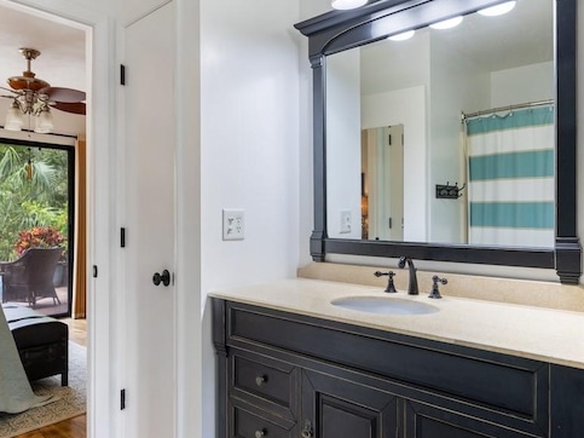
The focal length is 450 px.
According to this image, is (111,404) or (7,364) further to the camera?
(7,364)

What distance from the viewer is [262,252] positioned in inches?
79.9

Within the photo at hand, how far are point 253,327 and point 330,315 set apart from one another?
0.39 m

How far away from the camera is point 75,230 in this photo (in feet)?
18.0

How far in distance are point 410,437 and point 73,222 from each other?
5.22 metres

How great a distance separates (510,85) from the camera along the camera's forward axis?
1.56 m

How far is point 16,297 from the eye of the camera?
5185mm

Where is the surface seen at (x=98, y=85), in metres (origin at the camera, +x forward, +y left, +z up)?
(2.15, 0.90, 0.62)

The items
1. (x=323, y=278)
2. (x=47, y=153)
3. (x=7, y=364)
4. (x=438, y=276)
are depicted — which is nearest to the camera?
(x=438, y=276)

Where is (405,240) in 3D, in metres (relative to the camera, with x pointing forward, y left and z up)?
(1.85, -0.47, -0.09)

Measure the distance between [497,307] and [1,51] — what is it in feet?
12.5

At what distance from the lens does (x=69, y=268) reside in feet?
18.4

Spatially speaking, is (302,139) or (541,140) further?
(302,139)

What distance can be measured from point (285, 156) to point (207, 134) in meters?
0.45

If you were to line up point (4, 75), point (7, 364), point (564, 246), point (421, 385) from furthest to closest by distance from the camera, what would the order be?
1. point (4, 75)
2. point (7, 364)
3. point (564, 246)
4. point (421, 385)

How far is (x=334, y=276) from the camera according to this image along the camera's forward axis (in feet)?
6.66

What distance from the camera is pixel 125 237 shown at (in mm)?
2192

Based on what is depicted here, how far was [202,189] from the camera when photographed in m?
1.79

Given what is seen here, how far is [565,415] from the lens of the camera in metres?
0.95

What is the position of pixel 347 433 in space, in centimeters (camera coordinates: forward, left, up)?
(137, -17, -65)

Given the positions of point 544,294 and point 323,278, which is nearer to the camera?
point 544,294

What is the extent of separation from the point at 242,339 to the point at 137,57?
1371 millimetres

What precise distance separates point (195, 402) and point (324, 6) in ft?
5.92
